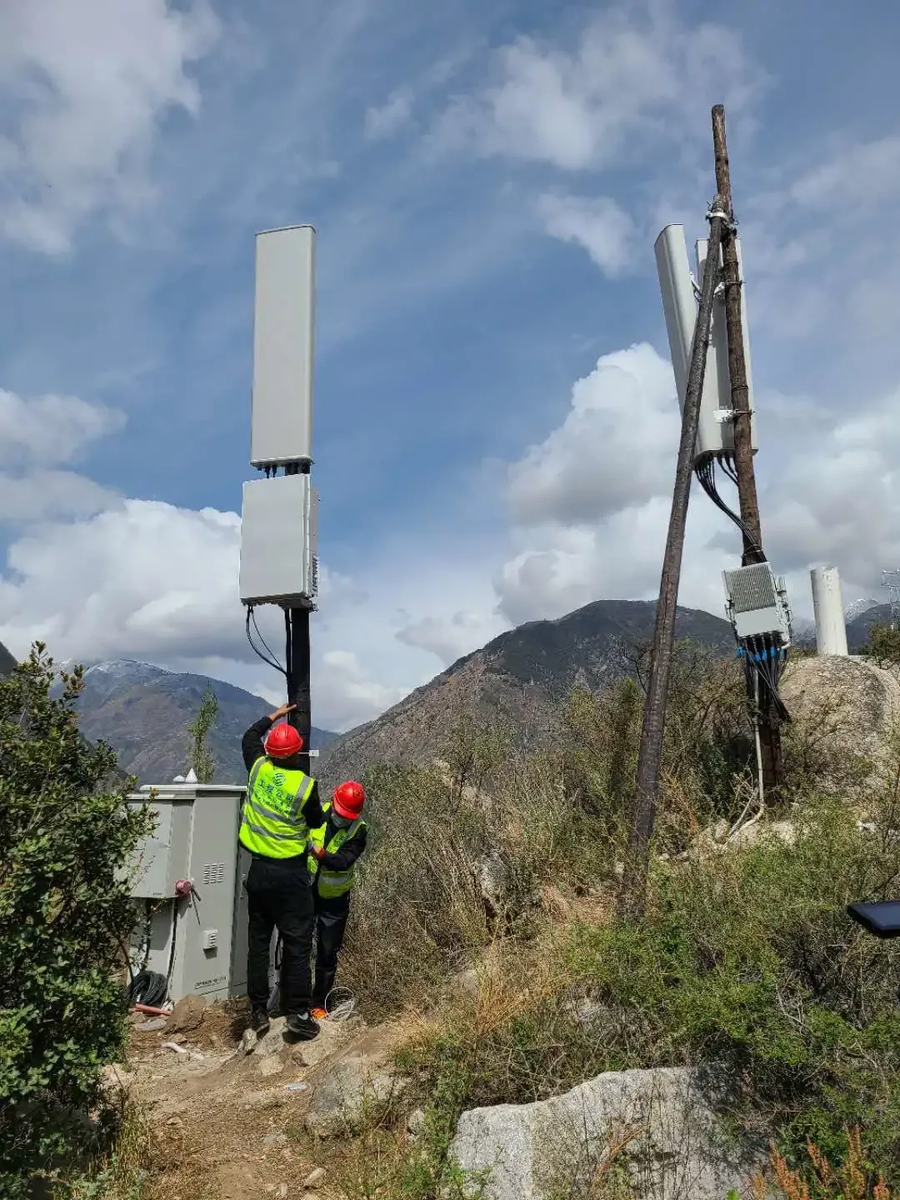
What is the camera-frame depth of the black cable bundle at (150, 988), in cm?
655.9
